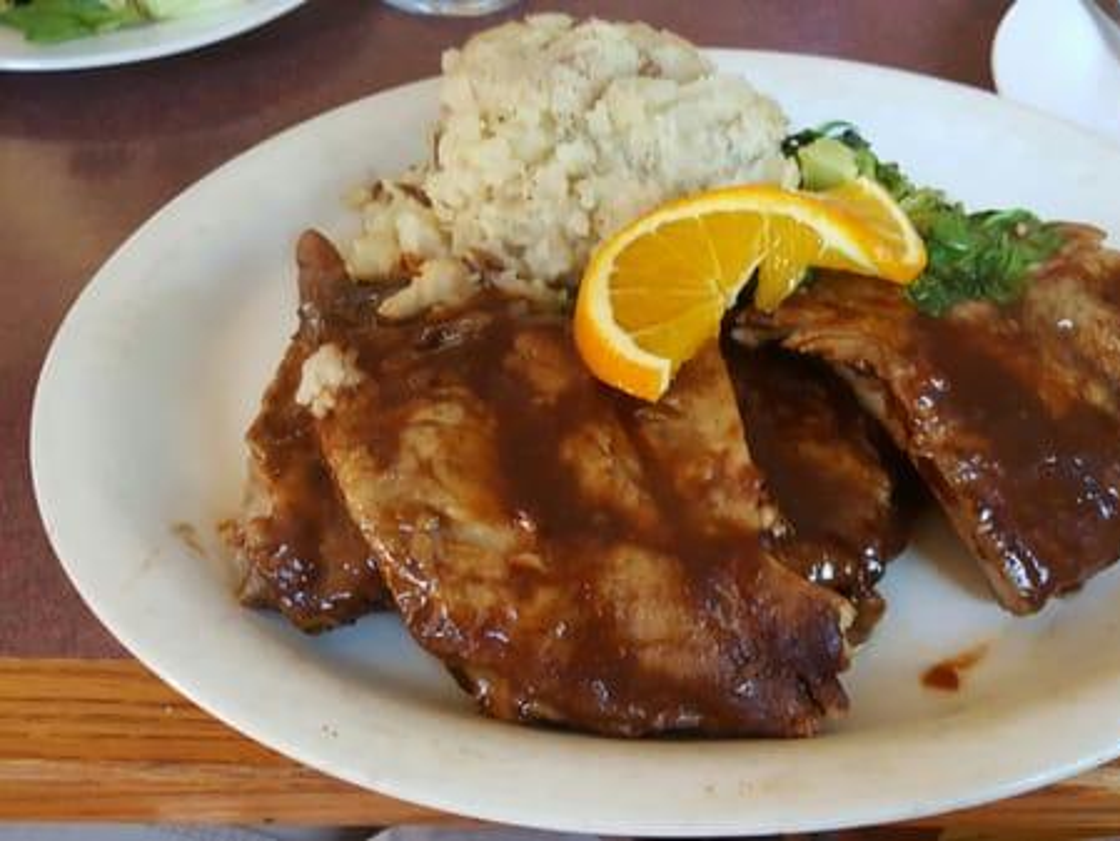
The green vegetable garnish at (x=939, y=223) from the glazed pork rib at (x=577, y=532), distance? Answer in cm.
Roughly 13.9 cm in a straight line.
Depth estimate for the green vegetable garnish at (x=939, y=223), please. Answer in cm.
The camera is 53.0 cm from the green vegetable garnish at (x=939, y=223).
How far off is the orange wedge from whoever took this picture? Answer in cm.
49.4 cm.
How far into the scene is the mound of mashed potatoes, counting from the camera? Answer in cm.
52.7 cm.
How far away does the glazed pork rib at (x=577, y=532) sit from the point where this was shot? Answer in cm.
Somewhere near 44.9 cm.
